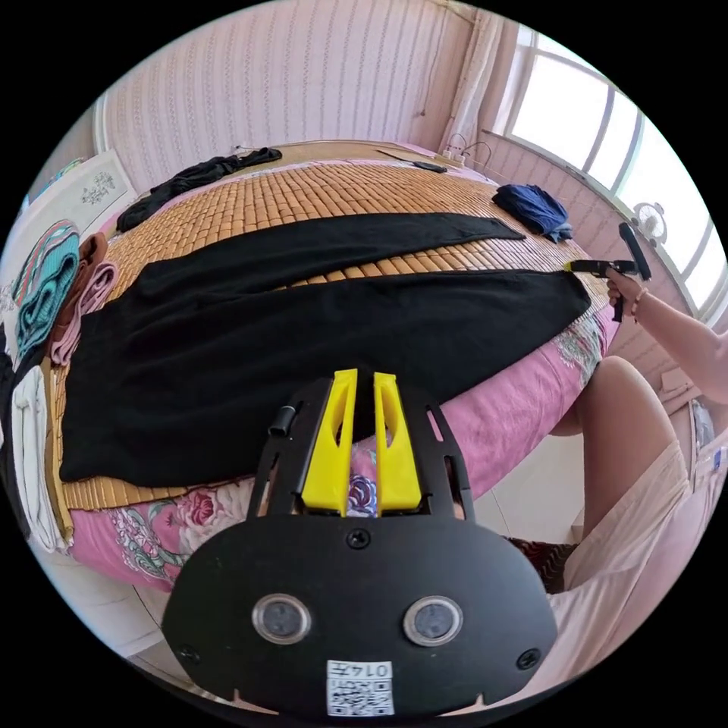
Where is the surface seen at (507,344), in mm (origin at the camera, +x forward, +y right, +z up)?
(254, 195, 36)

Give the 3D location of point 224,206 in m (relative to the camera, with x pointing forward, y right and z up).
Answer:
(0.394, -0.381, 0.443)

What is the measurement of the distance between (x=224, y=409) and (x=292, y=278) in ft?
0.622

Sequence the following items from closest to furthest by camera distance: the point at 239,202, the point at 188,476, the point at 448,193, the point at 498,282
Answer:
the point at 188,476 < the point at 498,282 < the point at 239,202 < the point at 448,193

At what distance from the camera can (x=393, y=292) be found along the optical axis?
0.884ft

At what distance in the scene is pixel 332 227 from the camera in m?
0.348

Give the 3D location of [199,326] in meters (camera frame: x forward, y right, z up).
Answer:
(0.208, -0.201, 0.054)

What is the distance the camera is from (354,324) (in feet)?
0.775

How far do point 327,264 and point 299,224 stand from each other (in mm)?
157

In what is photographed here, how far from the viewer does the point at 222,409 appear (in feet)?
0.573

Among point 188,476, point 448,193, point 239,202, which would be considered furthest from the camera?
point 448,193

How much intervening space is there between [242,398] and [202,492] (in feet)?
0.334

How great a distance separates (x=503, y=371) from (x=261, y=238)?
443mm

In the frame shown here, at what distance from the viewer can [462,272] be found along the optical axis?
1.050ft

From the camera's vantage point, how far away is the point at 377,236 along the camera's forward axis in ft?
1.130

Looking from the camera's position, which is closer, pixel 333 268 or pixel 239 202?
pixel 333 268

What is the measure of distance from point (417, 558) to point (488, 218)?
30.83 inches

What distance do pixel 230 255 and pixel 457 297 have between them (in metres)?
0.370

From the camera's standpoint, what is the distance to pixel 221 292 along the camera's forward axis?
0.798ft

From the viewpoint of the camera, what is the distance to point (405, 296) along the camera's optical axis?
270 millimetres

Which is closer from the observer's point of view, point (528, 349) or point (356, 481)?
point (356, 481)

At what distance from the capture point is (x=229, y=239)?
306 mm

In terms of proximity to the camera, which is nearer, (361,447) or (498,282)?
(361,447)
